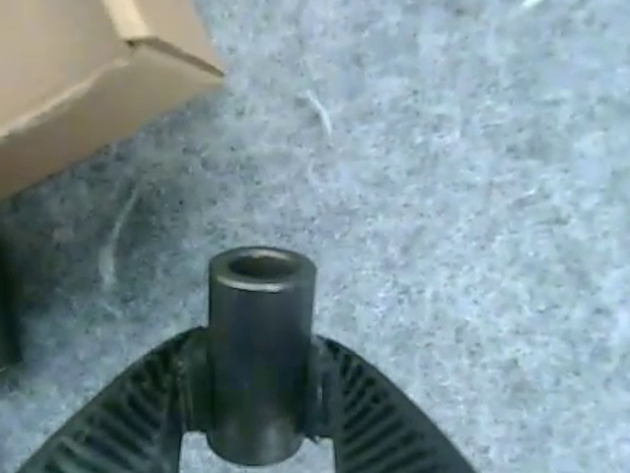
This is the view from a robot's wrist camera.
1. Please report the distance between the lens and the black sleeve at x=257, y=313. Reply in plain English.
The range from the camera to the black sleeve at x=257, y=313 is 109 millimeters.
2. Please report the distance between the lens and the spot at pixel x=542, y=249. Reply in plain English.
The range from the camera to the spot at pixel x=542, y=249 is 150 millimeters.
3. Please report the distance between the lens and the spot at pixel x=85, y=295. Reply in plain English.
The range from the camera to the spot at pixel x=85, y=295 is 167 millimeters.
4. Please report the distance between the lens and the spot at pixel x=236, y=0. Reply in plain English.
The range from the camera to the spot at pixel x=236, y=0 is 152 millimeters.
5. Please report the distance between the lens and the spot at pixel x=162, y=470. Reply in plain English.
The range from the camera to the spot at pixel x=162, y=470 is 89 millimeters.
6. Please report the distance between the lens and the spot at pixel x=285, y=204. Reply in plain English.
The range from the camera to the spot at pixel x=285, y=204 is 157 millimeters.
